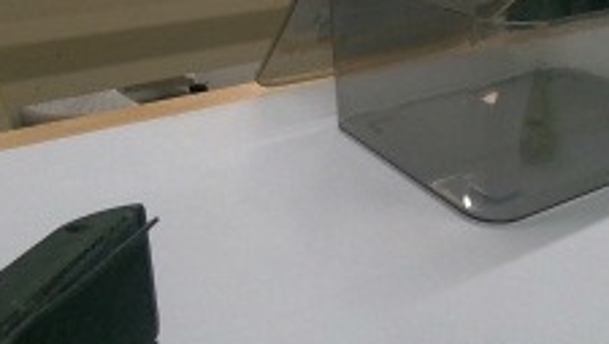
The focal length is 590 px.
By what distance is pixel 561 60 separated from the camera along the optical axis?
245 millimetres

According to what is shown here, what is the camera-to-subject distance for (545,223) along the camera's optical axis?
27.2 centimetres

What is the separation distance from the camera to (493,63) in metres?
0.239

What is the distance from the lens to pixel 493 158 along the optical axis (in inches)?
10.12

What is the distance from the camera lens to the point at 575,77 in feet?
0.828

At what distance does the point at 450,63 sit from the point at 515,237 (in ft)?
0.282

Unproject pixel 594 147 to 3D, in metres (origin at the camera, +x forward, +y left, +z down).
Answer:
(0.278, -0.144, -0.012)

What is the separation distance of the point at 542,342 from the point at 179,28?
4.562ft

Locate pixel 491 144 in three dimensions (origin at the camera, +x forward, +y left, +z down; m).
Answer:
(0.255, -0.084, -0.012)

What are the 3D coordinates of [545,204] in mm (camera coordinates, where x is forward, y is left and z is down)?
(280, -120, 16)

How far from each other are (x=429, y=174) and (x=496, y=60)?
0.267 feet

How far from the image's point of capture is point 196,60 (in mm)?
1534

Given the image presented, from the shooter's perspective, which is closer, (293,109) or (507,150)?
(507,150)

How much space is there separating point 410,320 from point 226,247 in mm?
98

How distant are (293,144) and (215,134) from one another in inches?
2.33

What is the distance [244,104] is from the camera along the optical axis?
1.465 ft

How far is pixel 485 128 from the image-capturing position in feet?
0.830

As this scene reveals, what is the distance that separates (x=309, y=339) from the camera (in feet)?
0.712

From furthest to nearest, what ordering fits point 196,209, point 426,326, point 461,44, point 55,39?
point 55,39 → point 196,209 → point 461,44 → point 426,326

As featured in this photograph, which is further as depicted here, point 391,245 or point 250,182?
point 250,182

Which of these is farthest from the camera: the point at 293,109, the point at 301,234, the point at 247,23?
the point at 247,23

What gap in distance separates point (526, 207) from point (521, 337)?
0.085 m
